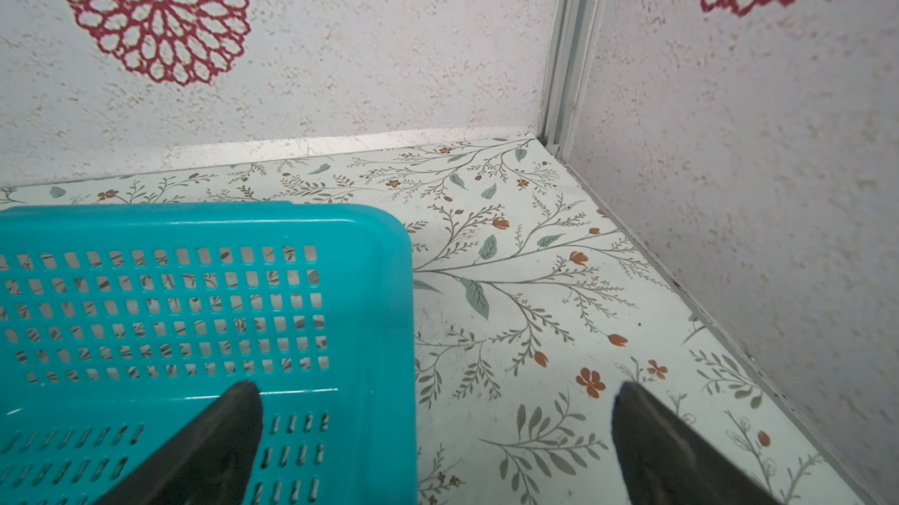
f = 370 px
jaw tip to the teal basket at [360, 239] distance: 10.3 cm
